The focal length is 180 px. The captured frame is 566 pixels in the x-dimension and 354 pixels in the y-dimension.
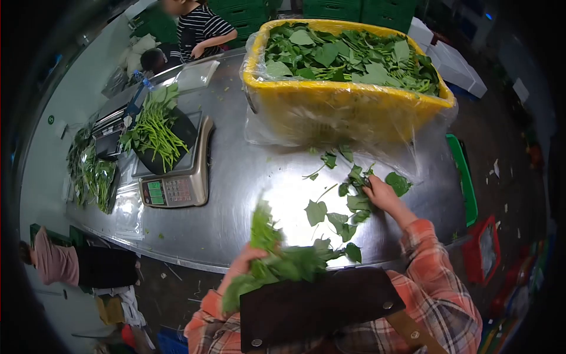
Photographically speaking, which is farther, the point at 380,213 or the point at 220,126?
the point at 220,126

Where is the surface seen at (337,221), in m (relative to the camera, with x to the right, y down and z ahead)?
(0.152, 0.131, 0.518)

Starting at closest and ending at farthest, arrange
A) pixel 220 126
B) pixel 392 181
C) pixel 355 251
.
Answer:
pixel 355 251 → pixel 392 181 → pixel 220 126

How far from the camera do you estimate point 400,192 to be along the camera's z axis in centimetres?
53.8

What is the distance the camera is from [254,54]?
38.8 cm

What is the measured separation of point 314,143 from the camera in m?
0.576

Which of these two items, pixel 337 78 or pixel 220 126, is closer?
pixel 337 78

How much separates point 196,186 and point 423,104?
713 mm

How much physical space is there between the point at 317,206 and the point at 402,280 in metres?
0.341

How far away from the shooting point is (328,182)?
582 mm

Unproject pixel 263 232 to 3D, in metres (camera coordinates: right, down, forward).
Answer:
(-0.044, 0.105, 0.335)

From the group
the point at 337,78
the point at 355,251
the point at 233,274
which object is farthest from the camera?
the point at 355,251

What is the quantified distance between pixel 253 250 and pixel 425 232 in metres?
0.379

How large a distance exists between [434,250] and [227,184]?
619 millimetres

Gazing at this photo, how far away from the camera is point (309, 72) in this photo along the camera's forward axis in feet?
1.259

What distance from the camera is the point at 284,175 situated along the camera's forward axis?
59.3 centimetres

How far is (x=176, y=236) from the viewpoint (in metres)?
0.544

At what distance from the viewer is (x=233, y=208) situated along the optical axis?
568mm

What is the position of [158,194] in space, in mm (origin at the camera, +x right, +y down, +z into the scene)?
(-479, 63, 556)

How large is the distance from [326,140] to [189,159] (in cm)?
44.7

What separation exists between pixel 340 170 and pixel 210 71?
33.02 inches

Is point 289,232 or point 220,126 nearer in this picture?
point 289,232

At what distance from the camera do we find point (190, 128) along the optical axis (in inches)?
21.60
